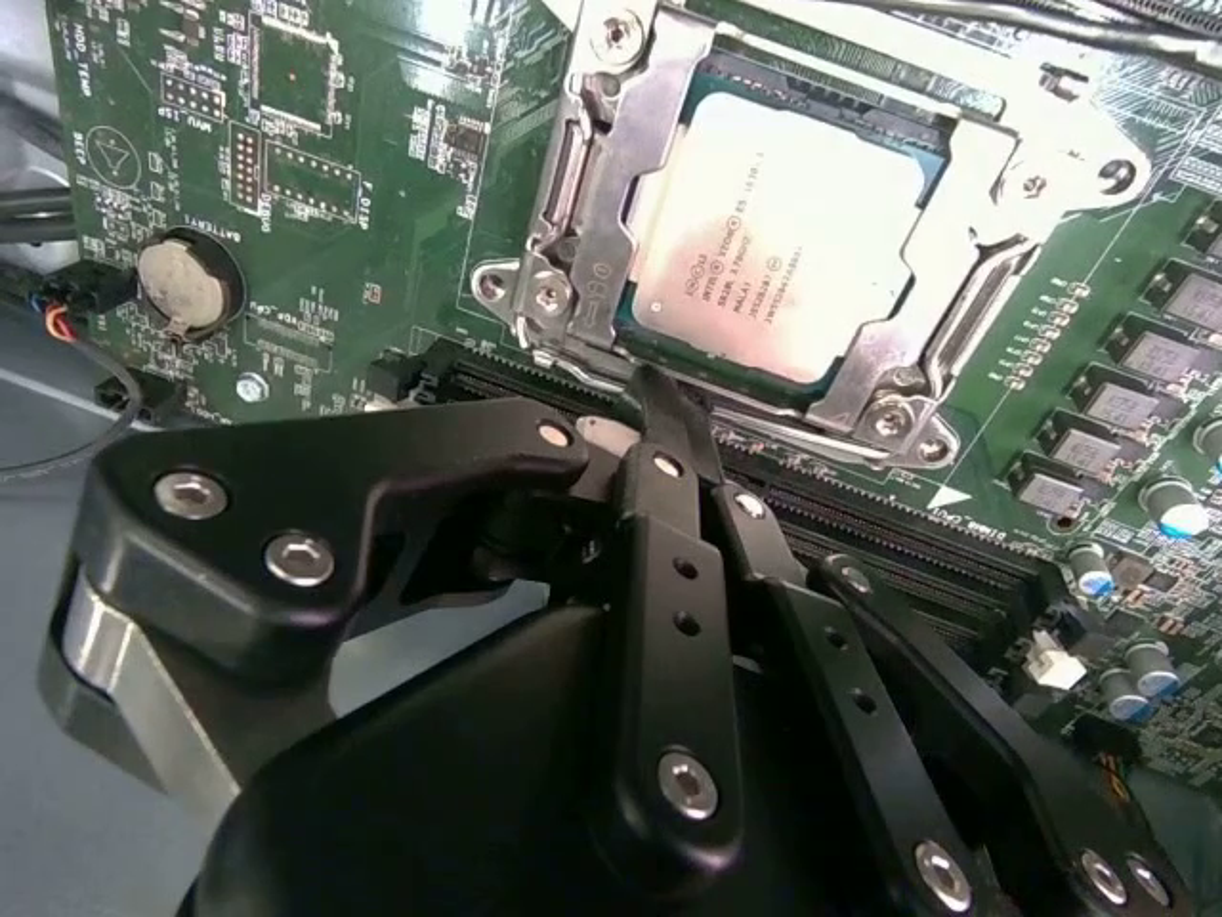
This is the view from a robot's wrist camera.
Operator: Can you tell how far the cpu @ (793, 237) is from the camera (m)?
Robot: Maybe 0.129 meters.
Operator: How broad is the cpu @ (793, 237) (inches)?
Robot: Roughly 1.8 inches.
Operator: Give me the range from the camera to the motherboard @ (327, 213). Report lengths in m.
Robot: 0.154 meters or so.
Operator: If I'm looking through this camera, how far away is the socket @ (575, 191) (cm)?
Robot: Looks like 13.5 centimeters.
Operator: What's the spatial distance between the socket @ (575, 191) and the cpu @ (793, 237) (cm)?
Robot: The distance is about 3.9 centimeters.
